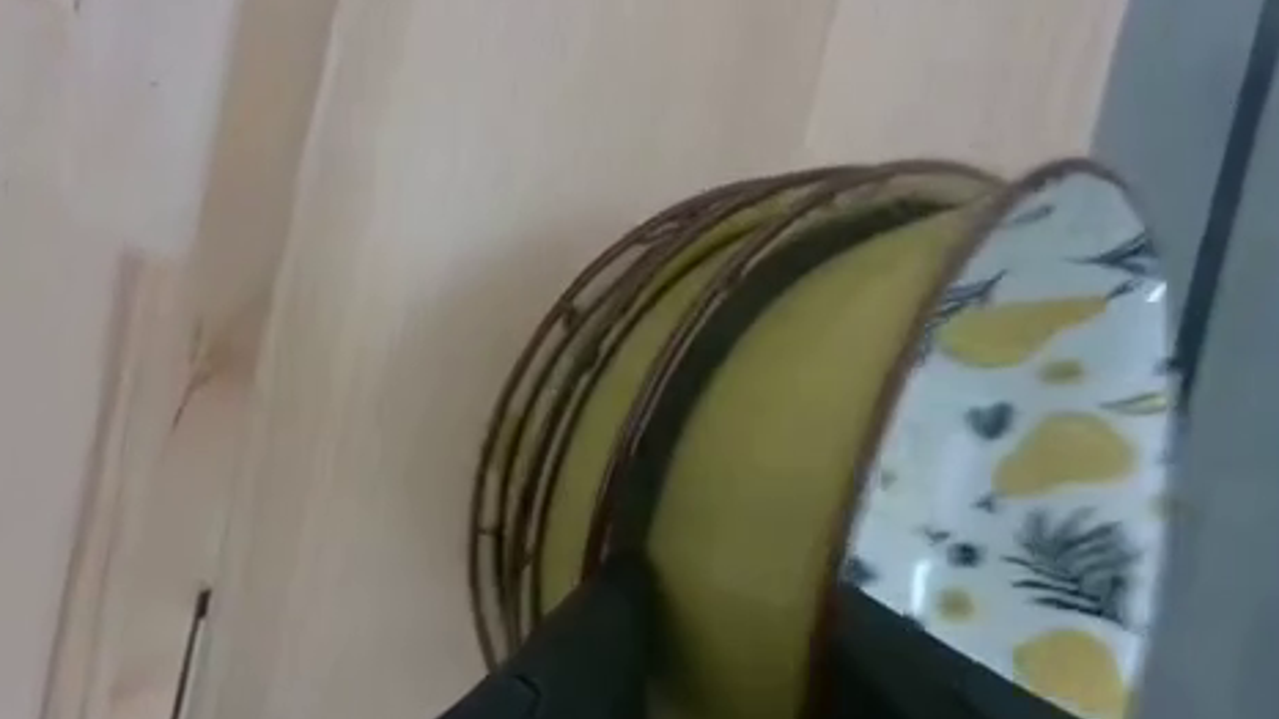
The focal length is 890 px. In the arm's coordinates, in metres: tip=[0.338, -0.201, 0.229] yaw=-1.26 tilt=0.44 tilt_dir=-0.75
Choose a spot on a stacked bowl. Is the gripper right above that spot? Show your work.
Stacked bowl: pixel (841, 451)
Where the gripper would land: (408, 390)
Offset right in the picture ≈ 0.000 m
Offset up in the picture ≈ 0.020 m (measured in the arm's xy plane; from this camera angle, the point appears below the landing spot)
Picture right, in the arm's axes = (cos(yaw), sin(yaw)) = (cos(-1.26), sin(-1.26)) = (0.306, -0.952)
Picture up, in the arm's axes = (-sin(yaw), cos(yaw)) = (0.952, 0.306)
Move = offset right × picture right + offset up × picture up = 0.000 × (0.306, -0.952) + 0.020 × (0.952, 0.306) = (0.019, 0.006) m
Target = tip + move = (0.338, -0.201) + (0.019, 0.006) = (0.357, -0.195) m
Distance to move = √(0.019² + 0.006²) = 0.01992 m
Lined up (within 0.02 m)? 0.01992 < 0.02, so yes
